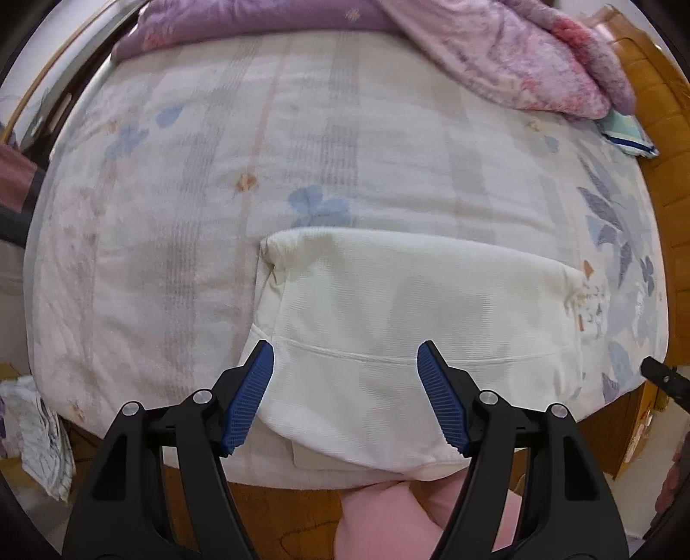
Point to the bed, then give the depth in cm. (194,194), 35.3 cm
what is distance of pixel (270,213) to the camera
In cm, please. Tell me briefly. The distance from the camera to pixel (270,213) is 35.5 cm.
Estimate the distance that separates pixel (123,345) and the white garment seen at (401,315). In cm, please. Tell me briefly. distance from pixel (123,345) to the white garment seen at (401,315) is roughly 44.6 cm
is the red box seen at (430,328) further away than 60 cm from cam I don't see a red box.
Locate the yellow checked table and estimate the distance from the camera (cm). I can't tell, because I don't see any yellow checked table.
